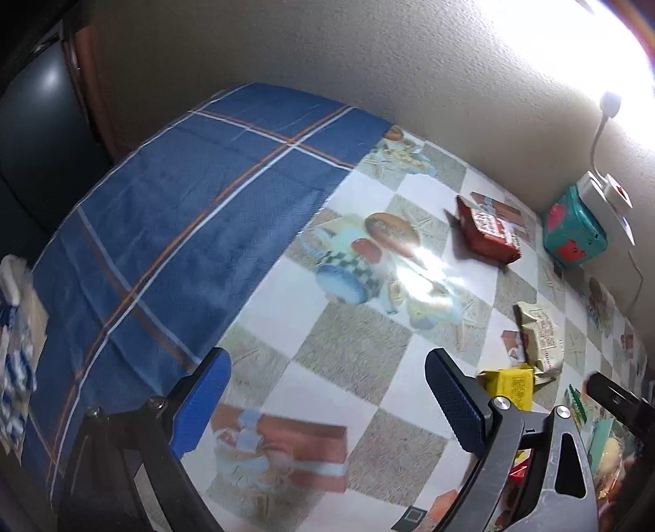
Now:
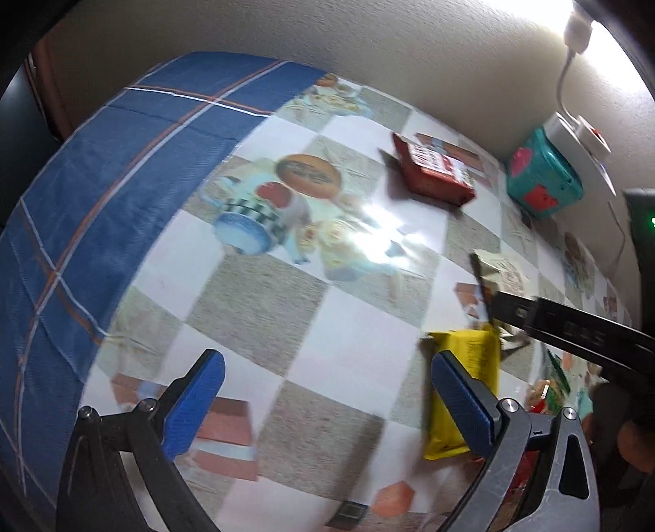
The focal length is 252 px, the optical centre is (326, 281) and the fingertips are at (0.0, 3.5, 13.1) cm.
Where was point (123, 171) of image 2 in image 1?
[210, 204]
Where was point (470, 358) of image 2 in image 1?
[512, 391]
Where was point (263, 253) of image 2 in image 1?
[362, 303]
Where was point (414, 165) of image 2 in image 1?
[477, 230]
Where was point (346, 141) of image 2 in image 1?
[418, 201]
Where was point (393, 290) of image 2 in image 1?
[458, 337]
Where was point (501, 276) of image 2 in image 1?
[537, 324]
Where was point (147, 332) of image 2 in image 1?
[253, 365]
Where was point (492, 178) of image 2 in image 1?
[531, 232]
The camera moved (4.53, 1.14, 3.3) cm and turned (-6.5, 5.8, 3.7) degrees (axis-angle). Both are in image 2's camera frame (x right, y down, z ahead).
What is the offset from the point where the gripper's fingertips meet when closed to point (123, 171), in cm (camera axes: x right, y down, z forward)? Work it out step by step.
In image 1: (210, 204)
Lens distortion: too large to triangulate
Depth by eye ≈ 14.9 cm
Right of the camera ≈ -17.5 cm
Down from the camera ≈ -9.5 cm
Offset = (right, down, depth) − fingertips = (-17.5, -9.5, 14.9) − (0.0, 3.5, 13.1) = (-17.5, -13.0, 1.8) cm
Would the fingertips close on that exact spot? no
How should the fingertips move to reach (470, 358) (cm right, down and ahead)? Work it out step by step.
In image 1: (512, 391)
Lens distortion: too large to triangulate
Depth by eye ≈ 13.1 cm
Right of the camera ≈ 8.8 cm
Down from the camera ≈ 4.8 cm
Offset = (right, down, depth) − fingertips = (8.8, 4.8, 13.1) − (0.0, 3.5, 13.1) = (8.8, 1.3, 0.0) cm
Would the fingertips close on that exact spot? no
